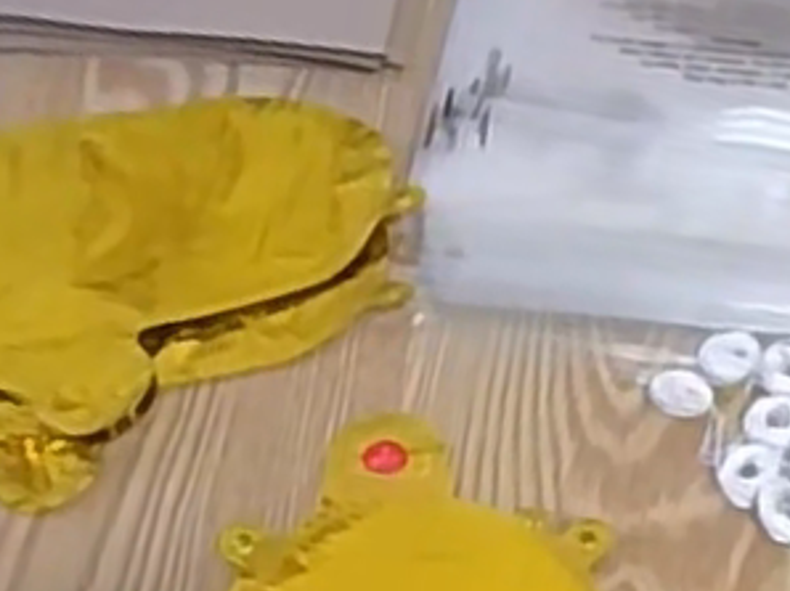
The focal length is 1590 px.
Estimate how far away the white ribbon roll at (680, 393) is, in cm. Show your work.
Endpoints: (645, 393), (714, 393)
True size ~ 2.3 cm
Size in the image = 714 - 645 = 69 px
Distance = focal length * true size / size in the image = 1590 * 2.3 / 69 = 53.0 cm
